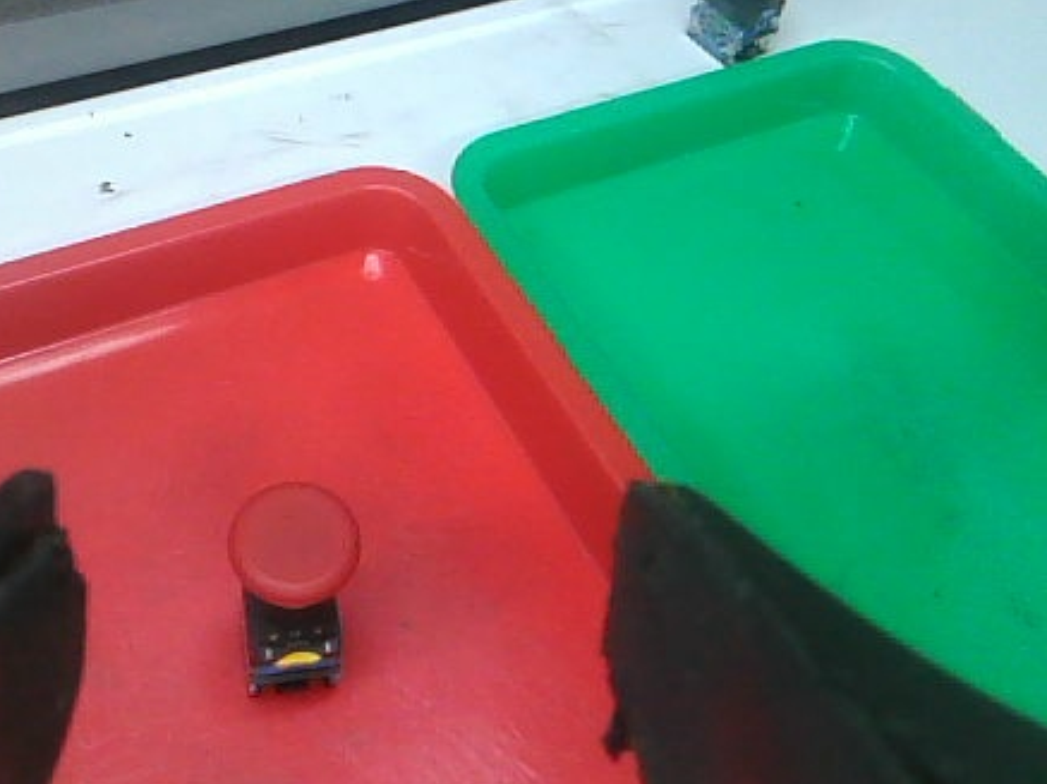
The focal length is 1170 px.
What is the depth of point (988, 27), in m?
0.664
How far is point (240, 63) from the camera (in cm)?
60.1
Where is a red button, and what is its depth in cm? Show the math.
Position in the image: (293, 545)
Edges: (258, 597), (329, 491)
Apparent size = √((329 − 258)² + (597 − 491)²) = 128 px
True size ≈ 3.7 cm
Distance = focal length × true size / apparent size = 1170 × 3.7 / 128 = 33.8 cm
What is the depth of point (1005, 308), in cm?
52.2
